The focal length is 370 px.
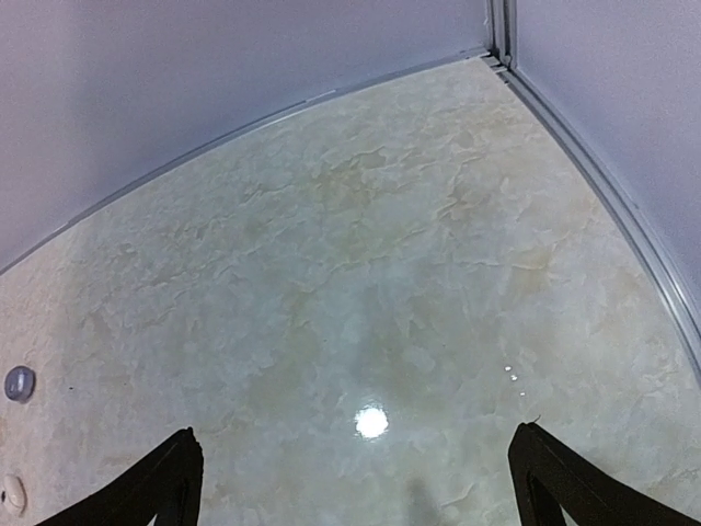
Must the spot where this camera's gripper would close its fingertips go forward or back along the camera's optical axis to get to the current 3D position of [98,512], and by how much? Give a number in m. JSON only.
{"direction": "back", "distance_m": 0.044}

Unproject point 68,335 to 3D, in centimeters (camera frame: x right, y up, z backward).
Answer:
(-36.8, -9.6, -38.1)

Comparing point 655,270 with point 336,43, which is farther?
point 336,43

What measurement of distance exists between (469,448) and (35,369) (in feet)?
1.769

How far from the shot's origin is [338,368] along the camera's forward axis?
276 millimetres

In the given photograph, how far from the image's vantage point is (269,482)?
0.243 meters

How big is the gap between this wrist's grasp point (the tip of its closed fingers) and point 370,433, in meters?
0.167

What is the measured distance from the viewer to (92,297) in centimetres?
39.9

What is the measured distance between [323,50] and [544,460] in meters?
0.480

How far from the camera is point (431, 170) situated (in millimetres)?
347

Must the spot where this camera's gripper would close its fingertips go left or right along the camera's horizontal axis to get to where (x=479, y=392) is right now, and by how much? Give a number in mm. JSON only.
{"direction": "right", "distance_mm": 87}

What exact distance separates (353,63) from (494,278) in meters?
0.342

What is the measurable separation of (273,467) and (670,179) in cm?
40.7

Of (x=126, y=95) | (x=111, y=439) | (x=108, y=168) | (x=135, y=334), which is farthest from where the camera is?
(x=108, y=168)

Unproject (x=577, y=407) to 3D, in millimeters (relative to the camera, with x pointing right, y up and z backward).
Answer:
(155, -100, -212)

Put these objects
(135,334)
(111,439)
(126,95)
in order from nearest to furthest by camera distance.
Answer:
(111,439) → (135,334) → (126,95)

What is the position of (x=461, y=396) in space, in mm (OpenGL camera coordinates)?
(76, -93, -241)

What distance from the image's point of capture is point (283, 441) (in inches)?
10.15

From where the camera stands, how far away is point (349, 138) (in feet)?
1.310

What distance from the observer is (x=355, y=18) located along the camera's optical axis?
395 mm

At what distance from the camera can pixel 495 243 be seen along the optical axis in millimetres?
291

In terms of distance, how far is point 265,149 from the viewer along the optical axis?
43.2cm

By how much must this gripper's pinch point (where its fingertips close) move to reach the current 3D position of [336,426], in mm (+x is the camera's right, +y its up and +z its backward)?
(-12, -67, -160)

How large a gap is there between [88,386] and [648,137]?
62.6cm

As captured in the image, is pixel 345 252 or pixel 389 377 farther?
pixel 345 252

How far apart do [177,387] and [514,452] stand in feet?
0.993

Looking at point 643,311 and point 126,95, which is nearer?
point 643,311
